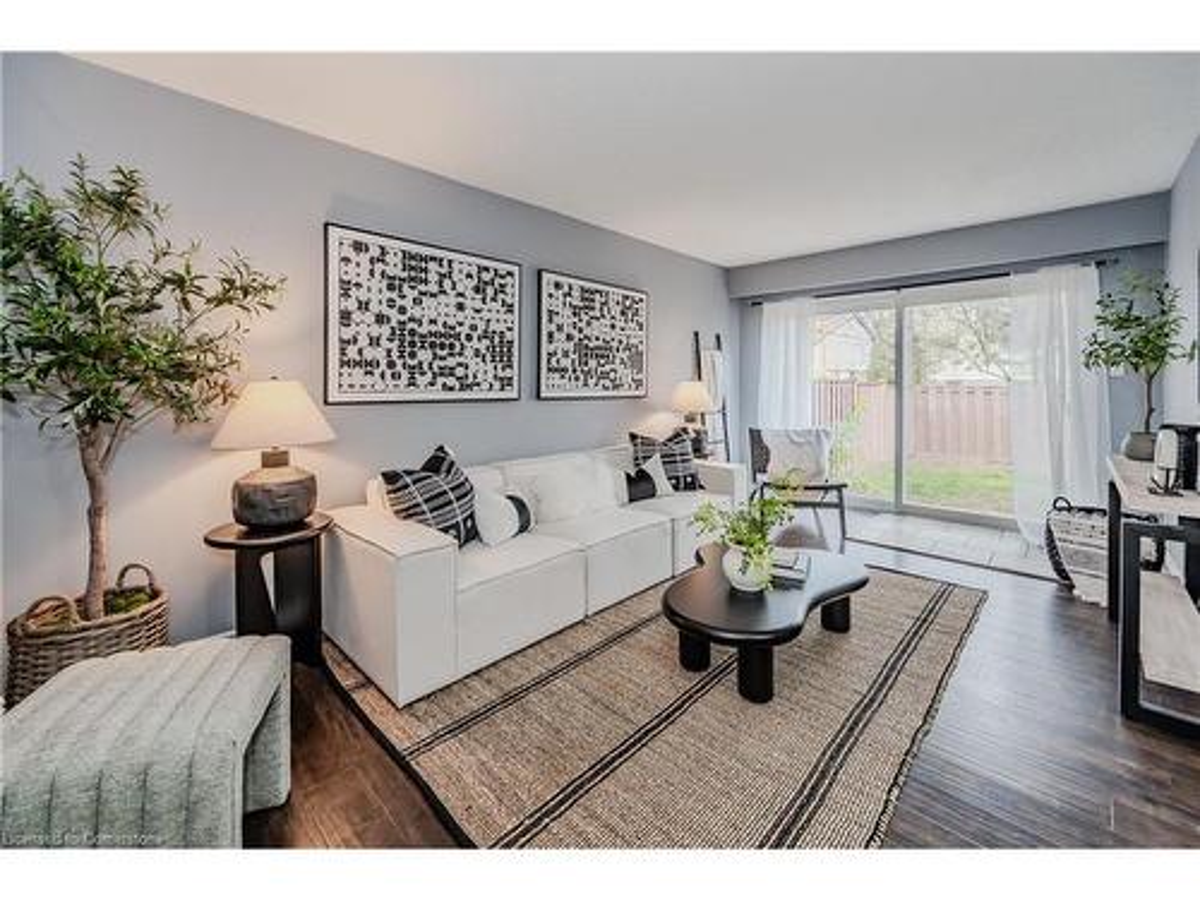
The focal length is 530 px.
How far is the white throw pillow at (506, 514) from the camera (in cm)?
269.9
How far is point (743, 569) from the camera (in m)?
2.209
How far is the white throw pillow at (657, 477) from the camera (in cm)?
376.2
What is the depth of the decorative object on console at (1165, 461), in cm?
215.8
